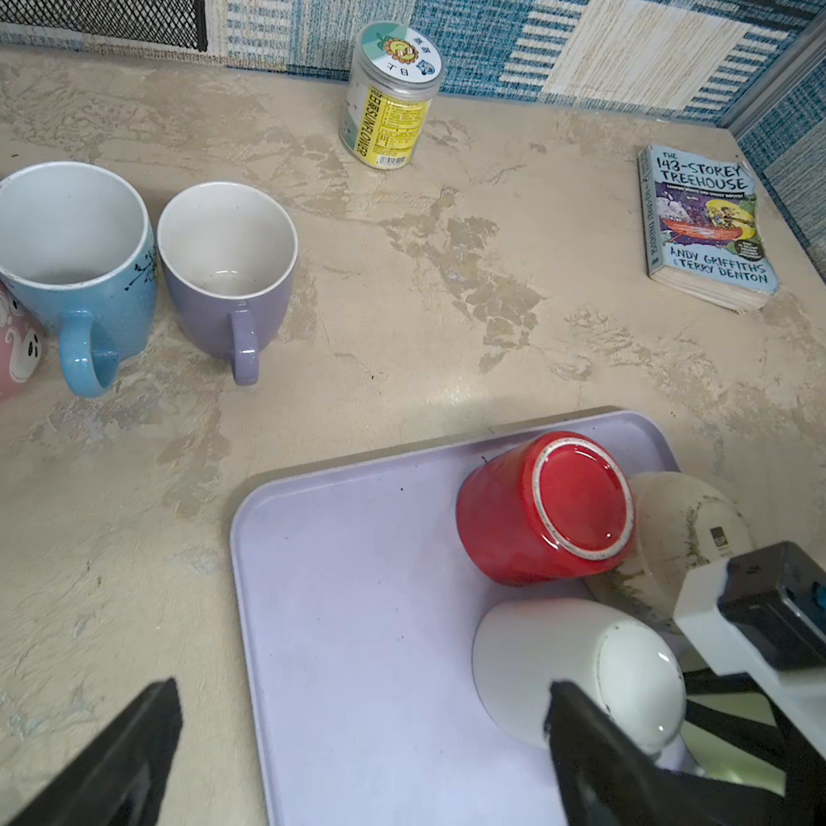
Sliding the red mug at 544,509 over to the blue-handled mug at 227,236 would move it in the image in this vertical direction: up.
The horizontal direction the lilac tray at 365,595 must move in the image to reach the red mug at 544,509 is right.
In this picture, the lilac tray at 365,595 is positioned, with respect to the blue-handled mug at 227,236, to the right.
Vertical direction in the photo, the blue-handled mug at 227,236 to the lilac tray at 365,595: down.
